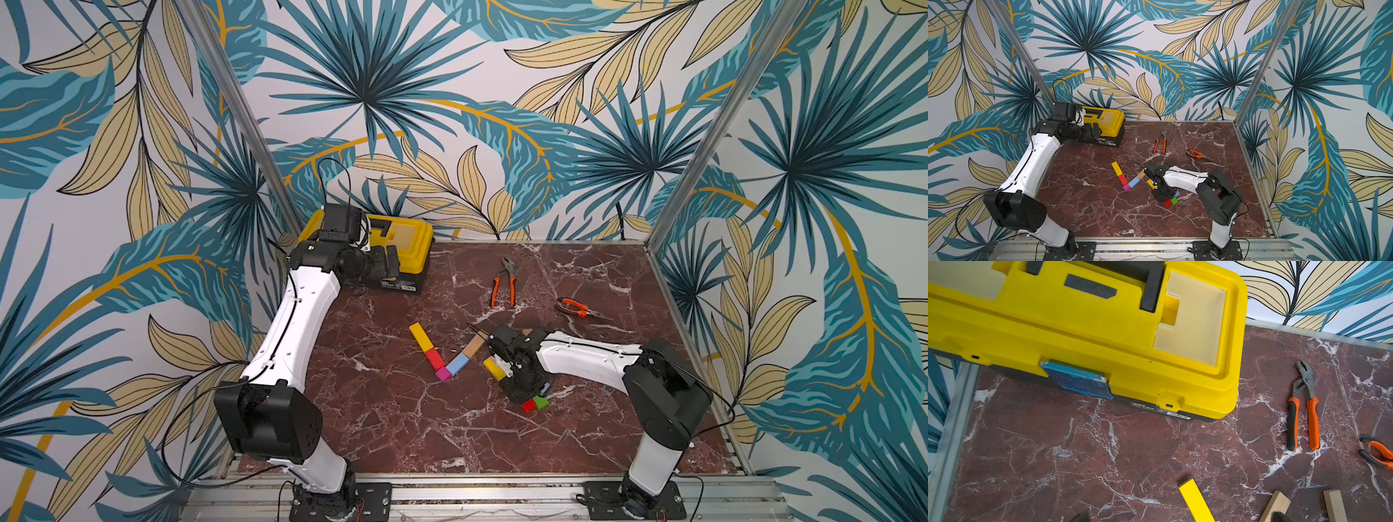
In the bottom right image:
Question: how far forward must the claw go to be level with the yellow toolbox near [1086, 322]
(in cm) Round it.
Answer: 14

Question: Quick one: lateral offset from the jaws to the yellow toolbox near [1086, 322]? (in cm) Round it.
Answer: 9 left

